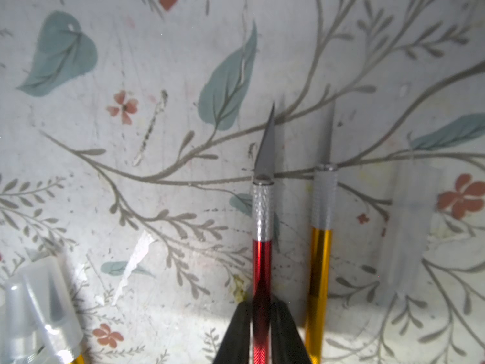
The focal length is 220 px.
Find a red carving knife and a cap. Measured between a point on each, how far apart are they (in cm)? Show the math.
Red carving knife: pixel (264, 165), depth ≈ 7.9 cm
Cap: pixel (48, 293), depth ≈ 9.2 cm
Gap in the image plane ≈ 10.4 cm
Depth gap = 9.2 - 7.9 = 1.3 cm
Total distance = √(gap in the image plane² + depth gap²) = √(10.4² + 1.3²) = 10.5 cm
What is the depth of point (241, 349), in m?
0.068
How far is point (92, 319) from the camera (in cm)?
10.4
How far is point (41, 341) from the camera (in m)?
0.106
